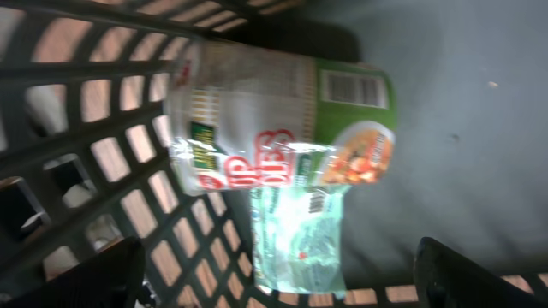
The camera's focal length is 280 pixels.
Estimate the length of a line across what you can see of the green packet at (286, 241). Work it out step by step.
Physical size ≈ 7.0 cm
Opposite edges: (253, 241), (339, 241)
Size in the image = 339 - 253 = 86 px
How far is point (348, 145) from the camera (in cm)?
14.0
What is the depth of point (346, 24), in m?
0.18
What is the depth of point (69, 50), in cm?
10.3
